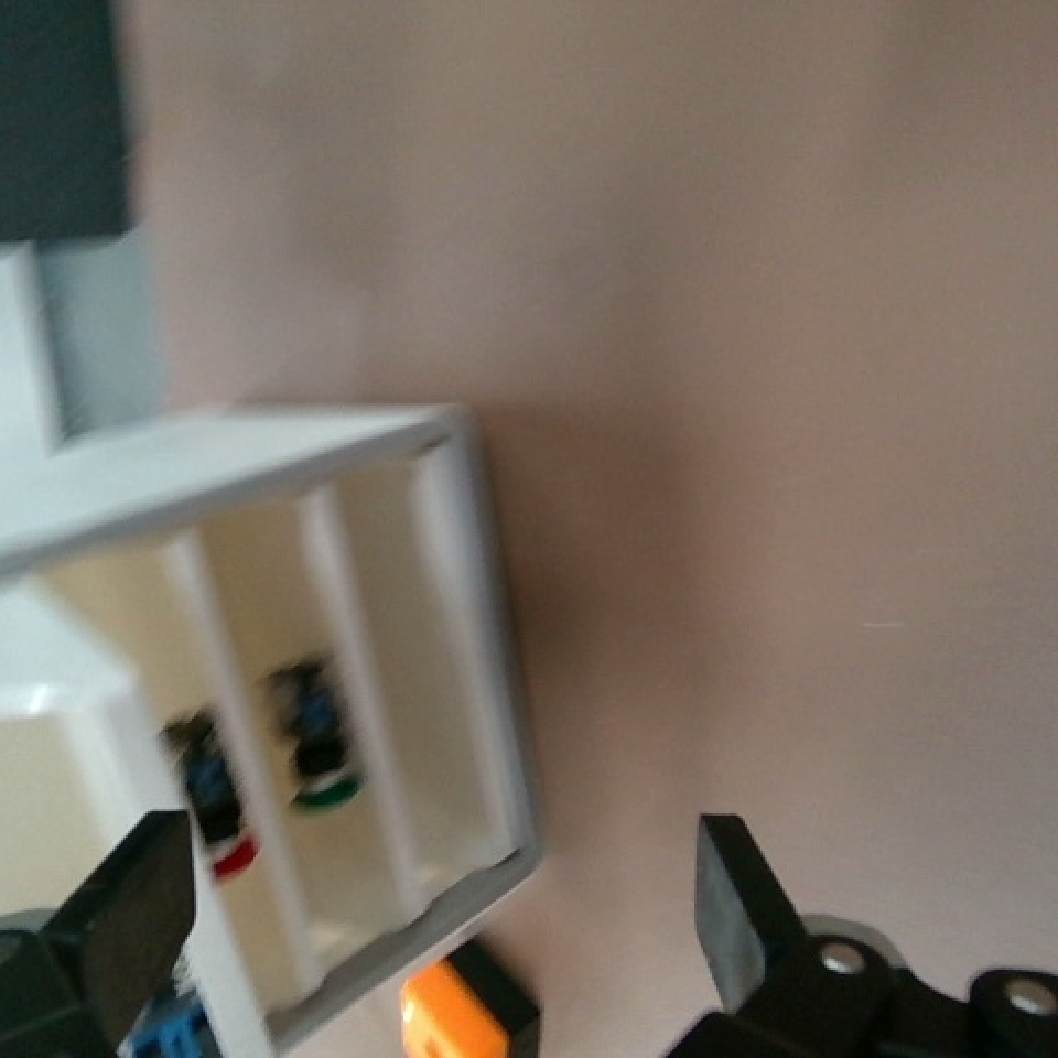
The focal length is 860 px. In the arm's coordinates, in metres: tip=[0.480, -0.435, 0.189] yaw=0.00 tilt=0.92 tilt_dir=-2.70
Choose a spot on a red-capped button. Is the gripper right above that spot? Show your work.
Red-capped button: at (219, 821)
Where the gripper would land: (924, 560)
Gap right in the picture ≈ -0.230 m
Gap up in the picture ≈ -0.170 m
Picture right, in the arm's axes = (cos(yaw), sin(yaw)) = (cos(0.00), sin(0.00)) = (1.000, 0.000)
Picture up, in the arm's axes = (-sin(yaw), cos(yaw)) = (0.000, 1.000)
Move = gap right · picture right + gap up · picture up = -0.230 · (1.000, 0.000) + (-0.170) · (0.000, 1.000) = (-0.230, -0.170) m
Target = tip + move = (0.480, -0.435) + (-0.230, -0.170) = (0.250, -0.605) m
Distance to move = √((-0.230)² + (-0.170)²) = 0.286 m
Lined up (within 0.02 m)? 0.286 ≥ 0.02, so no
